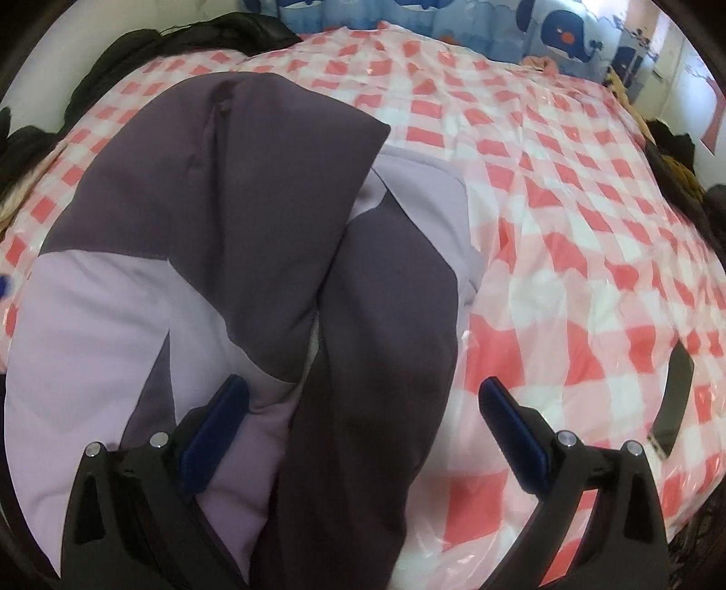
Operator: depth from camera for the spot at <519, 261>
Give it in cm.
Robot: Roughly 22.0 cm from the viewpoint.
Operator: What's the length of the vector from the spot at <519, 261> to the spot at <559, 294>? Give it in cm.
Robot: Looks like 4.8 cm.
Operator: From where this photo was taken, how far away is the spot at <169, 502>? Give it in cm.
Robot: It's 3.7 cm away.
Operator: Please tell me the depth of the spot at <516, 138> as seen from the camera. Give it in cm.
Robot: Around 34.4 cm.
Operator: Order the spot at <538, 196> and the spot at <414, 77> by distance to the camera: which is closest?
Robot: It looks like the spot at <538, 196> is nearer.
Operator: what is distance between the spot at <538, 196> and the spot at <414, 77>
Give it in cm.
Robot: Approximately 43.9 cm.
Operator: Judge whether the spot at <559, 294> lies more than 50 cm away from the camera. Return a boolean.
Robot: False
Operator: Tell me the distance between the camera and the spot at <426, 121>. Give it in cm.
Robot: About 36.3 cm.
